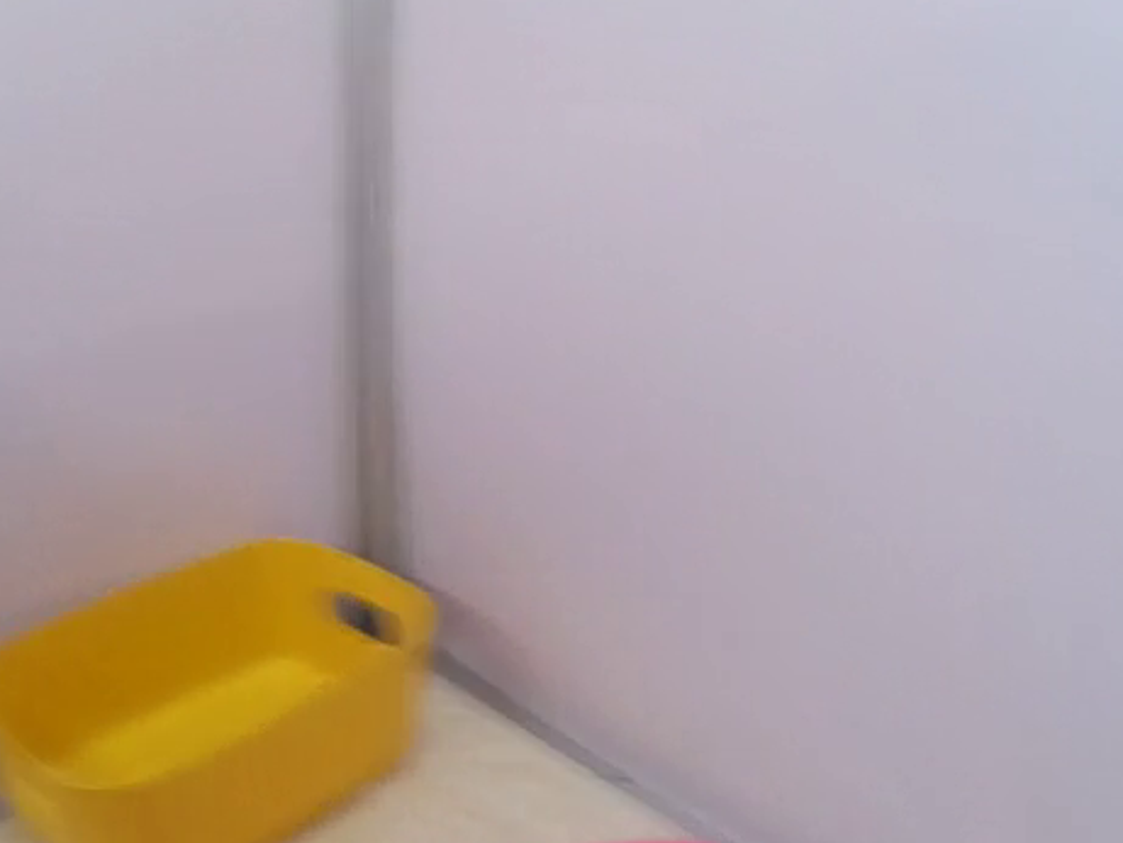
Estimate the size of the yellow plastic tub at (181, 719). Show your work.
Actual span ≈ 32.7 cm
Opposite edges: (13, 805), (431, 608)
Apparent span = √((431 - 13)² + (805 - 608)²) = 462 px
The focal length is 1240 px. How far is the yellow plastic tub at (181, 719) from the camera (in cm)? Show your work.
Distance from the camera = focal length · actual span / apparent span = 1240 · 32.7 / 462 = 87.8 cm
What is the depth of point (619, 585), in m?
0.879
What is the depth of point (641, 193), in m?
0.766
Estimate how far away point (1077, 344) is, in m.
0.587
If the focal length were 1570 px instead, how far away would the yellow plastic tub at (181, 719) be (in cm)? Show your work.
Distance from the camera = focal length · actual span / apparent span = 1570 · 32.7 / 462 = 111.1 cm
